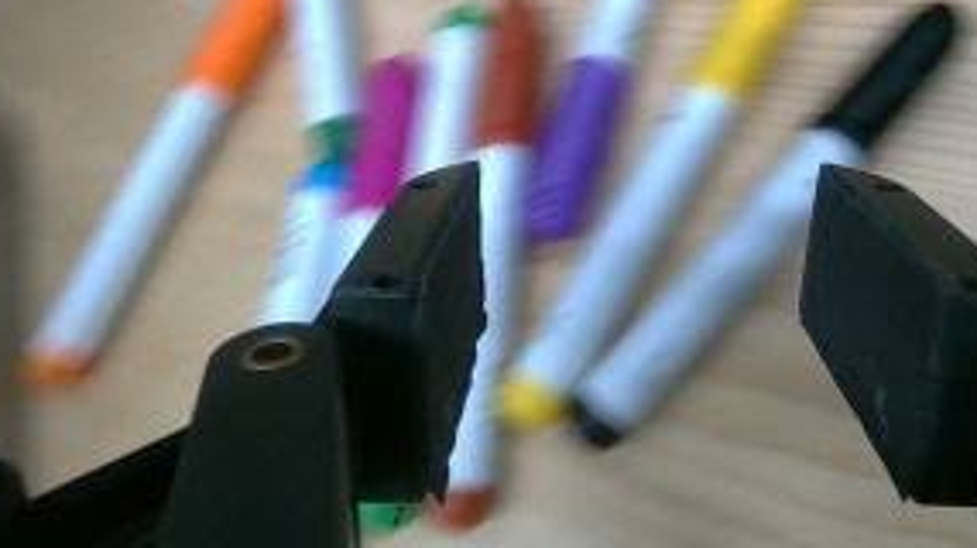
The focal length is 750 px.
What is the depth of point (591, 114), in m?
0.186
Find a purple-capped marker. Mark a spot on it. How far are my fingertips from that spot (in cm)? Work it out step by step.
Where the fingertips would meet: pixel (630, 234), depth ≈ 11.2 cm
Purple-capped marker: pixel (581, 128), depth ≈ 18.4 cm
Ahead = object depth − fingertip depth = 18.4 − 11.2 = 7.2 cm
Right of the fingertips ≈ -0.6 cm
Down from the fingertips ≈ -2.2 cm
Distance = √(ahead² + right² + down²) = √(7.2² + (-0.6)² + (-2.2)²) = 7.6 cm
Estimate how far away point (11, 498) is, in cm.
5.6
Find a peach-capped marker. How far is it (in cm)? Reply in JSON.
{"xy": [66, 347], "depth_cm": 19.7}
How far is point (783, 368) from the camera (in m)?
0.170
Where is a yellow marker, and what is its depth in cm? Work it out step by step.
Pixel: (584, 316)
Opposite edges: (631, 175), (684, 206)
Size in pixels = √((684 − 631)² + (206 − 175)²) = 61 px
Physical size ≈ 1.5 cm
Distance = focal length × physical size / size in pixels = 750 × 1.5 / 61 = 18.4 cm
